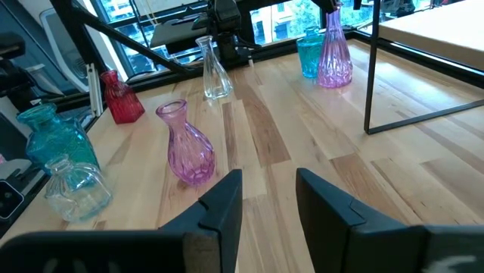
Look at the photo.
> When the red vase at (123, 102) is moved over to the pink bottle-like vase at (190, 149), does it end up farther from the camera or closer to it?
closer
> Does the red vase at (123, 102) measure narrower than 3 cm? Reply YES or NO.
NO
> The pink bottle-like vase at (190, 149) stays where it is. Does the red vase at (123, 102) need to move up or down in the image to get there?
down
